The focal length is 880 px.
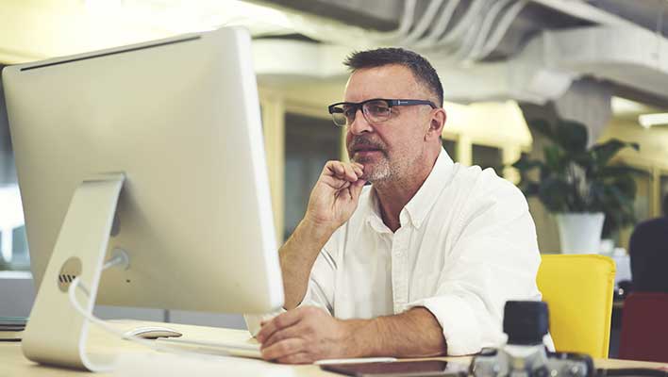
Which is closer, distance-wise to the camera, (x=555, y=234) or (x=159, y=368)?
(x=159, y=368)

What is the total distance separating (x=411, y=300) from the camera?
6.89ft

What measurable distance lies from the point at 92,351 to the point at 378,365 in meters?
0.59

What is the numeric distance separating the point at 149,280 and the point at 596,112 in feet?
28.2

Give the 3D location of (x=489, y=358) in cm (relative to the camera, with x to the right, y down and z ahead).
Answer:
(21, 23, 117)

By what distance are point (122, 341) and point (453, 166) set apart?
3.09 ft

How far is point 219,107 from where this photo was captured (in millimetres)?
1334

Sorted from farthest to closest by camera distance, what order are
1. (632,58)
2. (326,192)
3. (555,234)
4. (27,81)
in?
(555,234)
(632,58)
(326,192)
(27,81)

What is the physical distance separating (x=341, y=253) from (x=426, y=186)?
0.29 meters

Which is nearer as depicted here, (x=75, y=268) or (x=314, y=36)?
(x=75, y=268)

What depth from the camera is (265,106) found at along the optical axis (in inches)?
326

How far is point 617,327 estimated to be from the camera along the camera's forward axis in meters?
4.64

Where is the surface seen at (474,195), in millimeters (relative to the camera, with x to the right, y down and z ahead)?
(324, 16, 2037)

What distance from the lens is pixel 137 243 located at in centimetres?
149

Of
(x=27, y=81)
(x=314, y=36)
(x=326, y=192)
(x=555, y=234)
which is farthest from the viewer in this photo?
(x=555, y=234)

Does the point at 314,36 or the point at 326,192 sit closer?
the point at 326,192

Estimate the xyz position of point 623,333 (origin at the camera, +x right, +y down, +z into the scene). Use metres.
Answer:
(1.10, 0.55, 3.35)

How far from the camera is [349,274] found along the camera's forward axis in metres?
2.26

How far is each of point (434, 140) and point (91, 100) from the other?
1.04 metres

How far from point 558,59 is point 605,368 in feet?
21.3

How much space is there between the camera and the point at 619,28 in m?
7.39

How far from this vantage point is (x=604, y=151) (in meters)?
7.03

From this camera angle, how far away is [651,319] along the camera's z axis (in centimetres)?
324
